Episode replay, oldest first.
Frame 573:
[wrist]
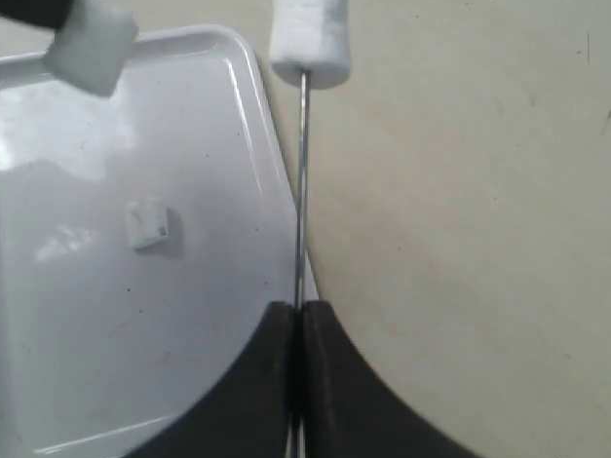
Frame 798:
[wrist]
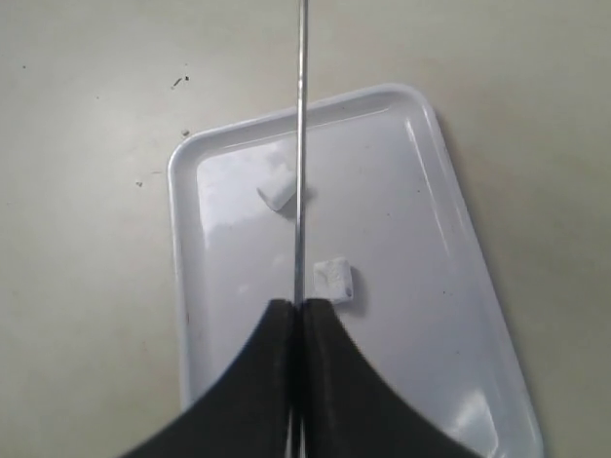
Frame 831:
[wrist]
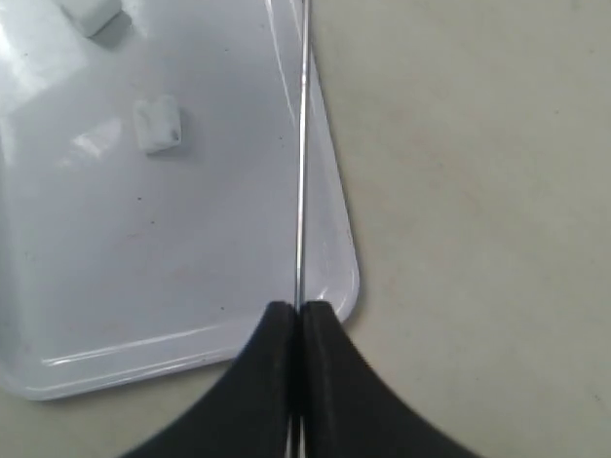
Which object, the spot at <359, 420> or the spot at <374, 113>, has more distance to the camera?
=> spot at <374, 113>
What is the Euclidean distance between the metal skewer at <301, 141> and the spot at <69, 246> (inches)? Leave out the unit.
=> 5.1
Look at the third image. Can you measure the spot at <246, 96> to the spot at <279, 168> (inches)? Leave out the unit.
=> 1.7
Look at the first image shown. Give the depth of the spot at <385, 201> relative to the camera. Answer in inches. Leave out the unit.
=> 12.4
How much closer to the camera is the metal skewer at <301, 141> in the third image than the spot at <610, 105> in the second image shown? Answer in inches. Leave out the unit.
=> 2.0
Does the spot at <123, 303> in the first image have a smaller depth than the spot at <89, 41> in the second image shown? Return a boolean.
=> True
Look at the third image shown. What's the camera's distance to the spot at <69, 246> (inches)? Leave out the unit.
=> 9.7
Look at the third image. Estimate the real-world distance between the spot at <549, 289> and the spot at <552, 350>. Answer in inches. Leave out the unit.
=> 1.3
